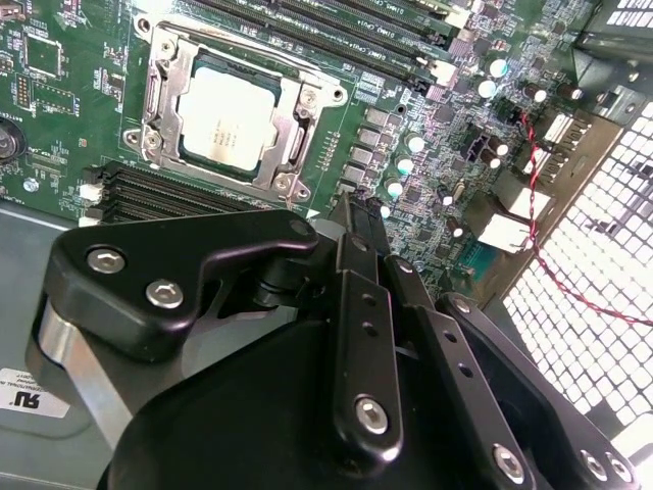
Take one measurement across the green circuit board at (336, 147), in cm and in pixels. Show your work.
Real size ≈ 26.2 cm
Edges: (28, 147), (520, 147)
Apparent size = 520 - 28 = 492 px
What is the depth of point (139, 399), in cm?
6.4
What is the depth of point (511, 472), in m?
0.063
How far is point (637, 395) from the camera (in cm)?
13.3
